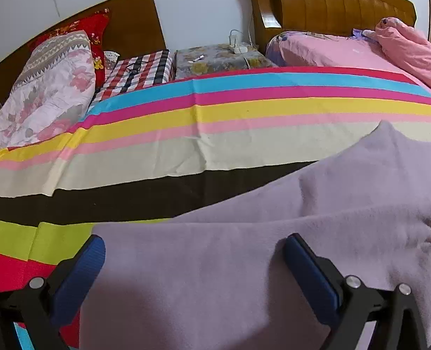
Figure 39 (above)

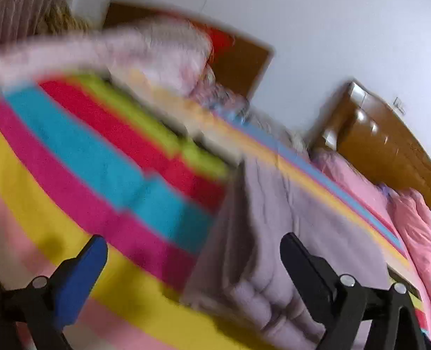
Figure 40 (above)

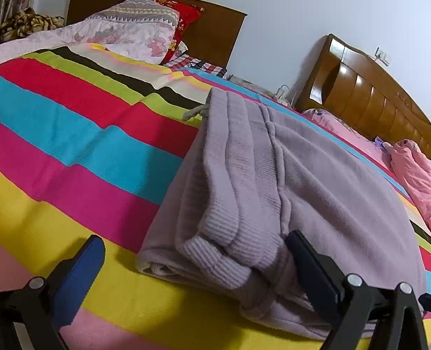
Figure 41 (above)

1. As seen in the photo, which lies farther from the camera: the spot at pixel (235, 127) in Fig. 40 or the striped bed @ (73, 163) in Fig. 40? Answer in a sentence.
The spot at pixel (235, 127) in Fig. 40 is the farther one.
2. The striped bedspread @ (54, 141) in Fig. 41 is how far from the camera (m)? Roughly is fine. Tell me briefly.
Looks like 0.15 m.
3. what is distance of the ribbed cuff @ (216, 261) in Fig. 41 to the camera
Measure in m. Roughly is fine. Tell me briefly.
Approximately 0.09 m.
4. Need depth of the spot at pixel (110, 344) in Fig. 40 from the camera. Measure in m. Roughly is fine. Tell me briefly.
Somewhere near 0.09 m.
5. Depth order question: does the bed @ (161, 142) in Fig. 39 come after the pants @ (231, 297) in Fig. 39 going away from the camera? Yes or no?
yes
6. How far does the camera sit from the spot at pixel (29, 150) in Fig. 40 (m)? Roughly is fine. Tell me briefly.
0.17 m, roughly.
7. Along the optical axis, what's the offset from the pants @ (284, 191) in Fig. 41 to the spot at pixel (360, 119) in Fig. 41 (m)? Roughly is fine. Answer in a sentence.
I'd say 1.21 m.
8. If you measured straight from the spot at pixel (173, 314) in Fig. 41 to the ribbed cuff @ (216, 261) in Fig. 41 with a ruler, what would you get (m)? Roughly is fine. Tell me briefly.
Somewhere around 0.04 m.
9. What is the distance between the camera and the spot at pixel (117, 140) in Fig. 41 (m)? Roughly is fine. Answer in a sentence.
The camera is 0.18 m from the spot at pixel (117, 140) in Fig. 41.
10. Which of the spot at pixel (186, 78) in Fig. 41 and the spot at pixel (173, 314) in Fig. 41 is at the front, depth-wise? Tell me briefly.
Going with the spot at pixel (173, 314) in Fig. 41.
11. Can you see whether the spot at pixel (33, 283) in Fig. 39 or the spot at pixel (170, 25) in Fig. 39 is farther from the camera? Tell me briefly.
The spot at pixel (170, 25) in Fig. 39, I'd say.
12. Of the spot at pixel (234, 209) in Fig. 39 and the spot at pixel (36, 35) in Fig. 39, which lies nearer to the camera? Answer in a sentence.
The spot at pixel (234, 209) in Fig. 39 is closer to the camera.
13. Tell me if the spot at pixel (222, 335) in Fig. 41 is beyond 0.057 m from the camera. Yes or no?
yes
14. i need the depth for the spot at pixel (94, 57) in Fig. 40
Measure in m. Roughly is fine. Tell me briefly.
0.86 m, roughly.
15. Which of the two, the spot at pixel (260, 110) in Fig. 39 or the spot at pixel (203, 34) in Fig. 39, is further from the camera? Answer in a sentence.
That's the spot at pixel (203, 34) in Fig. 39.
